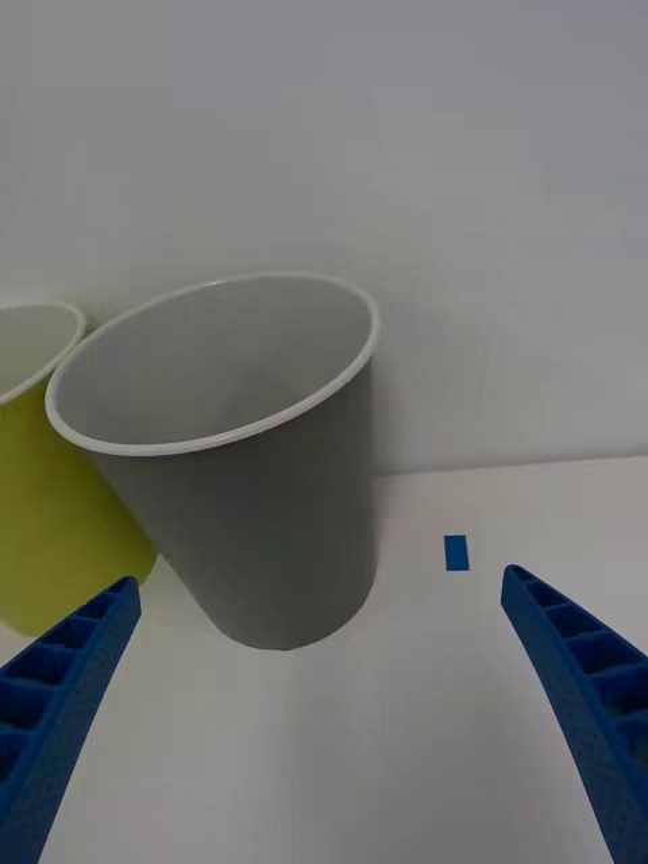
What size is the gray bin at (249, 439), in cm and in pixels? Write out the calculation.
Real size ≈ 25.7 cm
Opposite edges: (208, 615), (213, 284)
Size in pixels = √((213 − 208)² + (615 − 284)²) = 331 px
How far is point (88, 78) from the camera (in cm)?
34.4
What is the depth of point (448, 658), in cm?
38.9
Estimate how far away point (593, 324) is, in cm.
43.0
